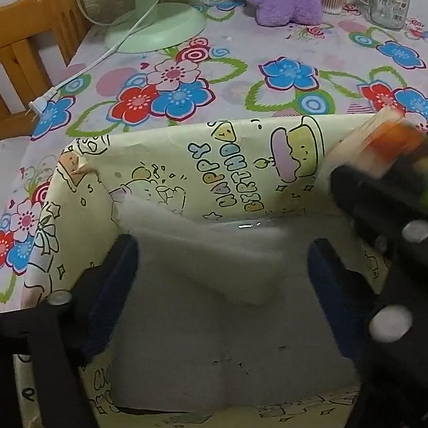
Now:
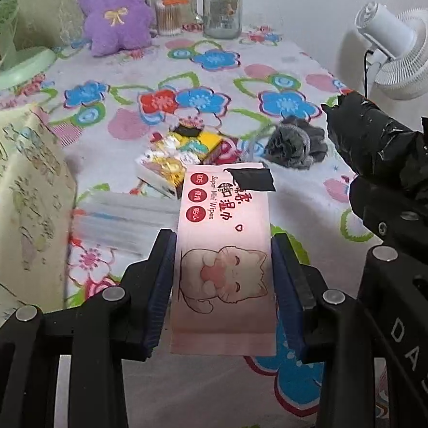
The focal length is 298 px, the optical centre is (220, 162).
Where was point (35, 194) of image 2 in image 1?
out of view
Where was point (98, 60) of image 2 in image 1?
[269, 31]
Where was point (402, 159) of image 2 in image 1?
moved
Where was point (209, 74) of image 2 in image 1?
[407, 72]
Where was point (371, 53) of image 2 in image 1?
out of view
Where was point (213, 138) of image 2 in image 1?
out of view
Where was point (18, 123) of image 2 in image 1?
hidden
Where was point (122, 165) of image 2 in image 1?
hidden
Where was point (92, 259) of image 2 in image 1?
hidden
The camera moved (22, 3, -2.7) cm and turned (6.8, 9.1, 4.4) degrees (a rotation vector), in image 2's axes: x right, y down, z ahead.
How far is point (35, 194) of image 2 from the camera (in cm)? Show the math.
Match in image 1: out of view, so can't triangulate
Estimated depth: about 16.7 cm
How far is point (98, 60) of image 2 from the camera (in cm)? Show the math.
Match in image 1: (269, 31)
Lens distortion: too large to triangulate
Estimated depth: about 49.5 cm
